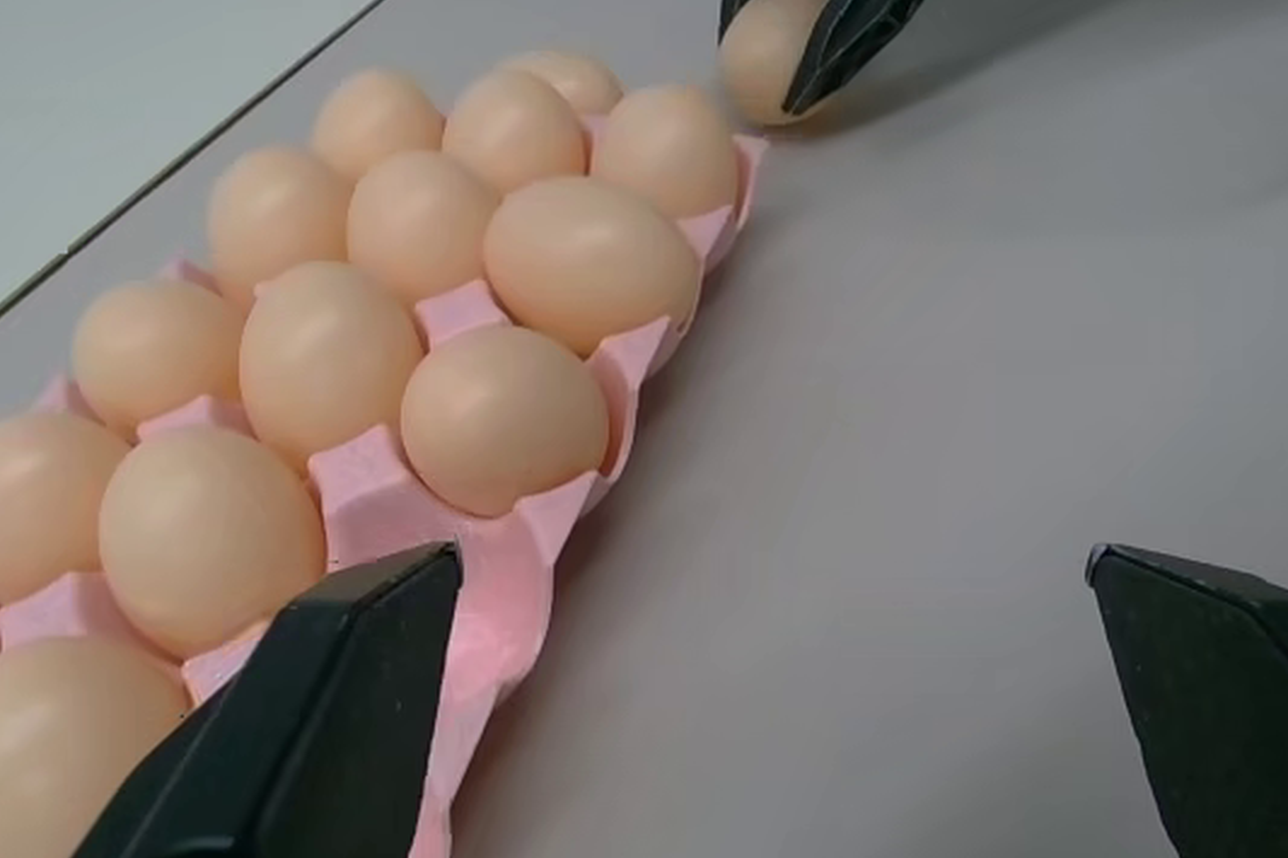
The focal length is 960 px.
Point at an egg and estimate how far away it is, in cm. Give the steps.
Position in the image: (211, 525)
Opposite edges: (109, 587), (295, 475)
Apparent span = √((295 − 109)² + (587 − 475)²) = 217 px
True span ≈ 3.7 cm
Distance from the camera = focal length × true span ÷ apparent span = 960 × 3.7 ÷ 217 = 16.4 cm
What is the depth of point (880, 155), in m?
0.277
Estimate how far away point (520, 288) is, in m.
0.204
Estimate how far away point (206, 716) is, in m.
0.065
